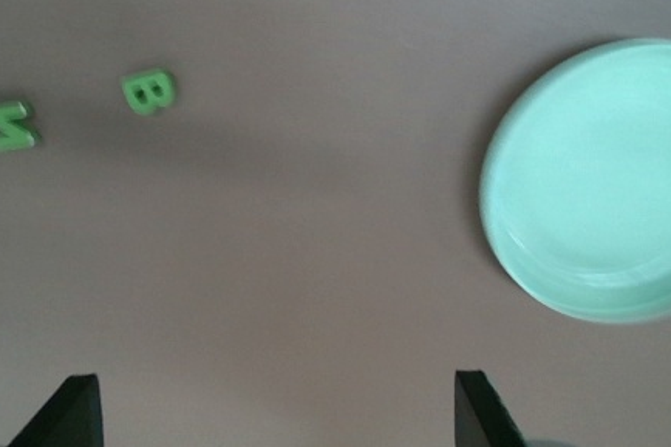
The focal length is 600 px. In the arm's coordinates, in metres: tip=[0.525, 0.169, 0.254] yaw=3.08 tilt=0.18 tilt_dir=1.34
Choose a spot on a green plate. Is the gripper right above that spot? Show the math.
Green plate: at (634, 186)
Going straight down, the gripper lands at: (309, 142)
Gap right in the image ≈ 0.226 m
Gap up in the image ≈ -0.032 m
Image right, in the arm's axes = (cos(yaw), sin(yaw)) = (cos(3.08), sin(3.08)) = (-0.998, 0.062)
Image up, in the arm's axes = (-sin(yaw), cos(yaw)) = (-0.062, -0.998)
Move = gap right × image right + gap up × image up = 0.226 × (-0.998, 0.062) + (-0.032) × (-0.062, -0.998) = (-0.224, 0.046) m
Goal = tip + move = (0.525, 0.169) + (-0.224, 0.046) = (0.301, 0.215) m
Length of the move = √((-0.224)² + 0.046²) = 0.229 m
Lined up (within 0.02 m)? 0.229 ≥ 0.02, so no
